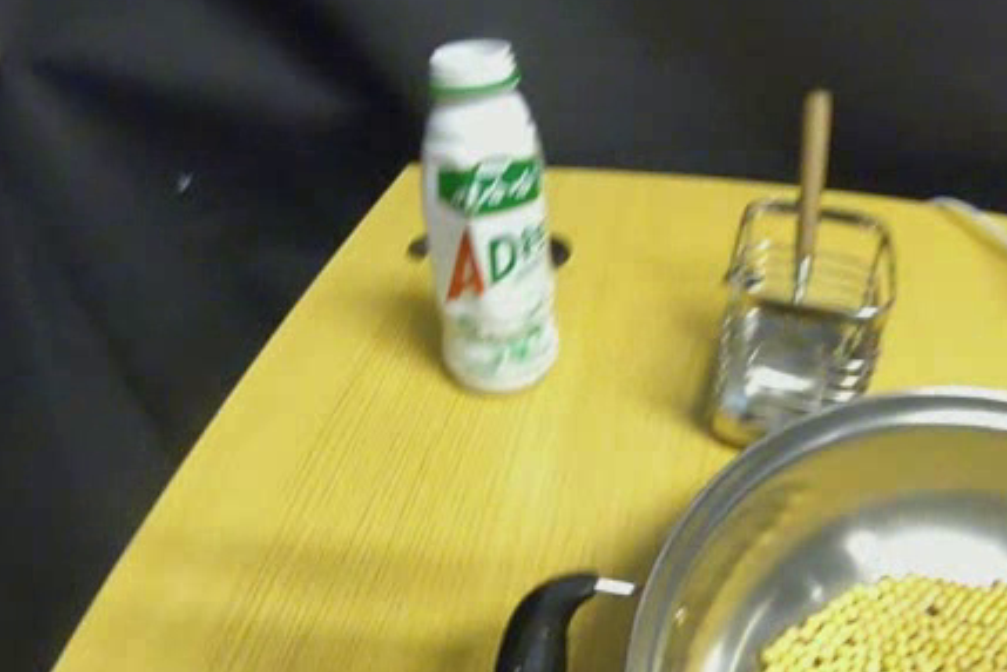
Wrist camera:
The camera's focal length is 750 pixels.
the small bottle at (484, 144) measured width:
5.3 cm
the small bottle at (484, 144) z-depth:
30.5 cm
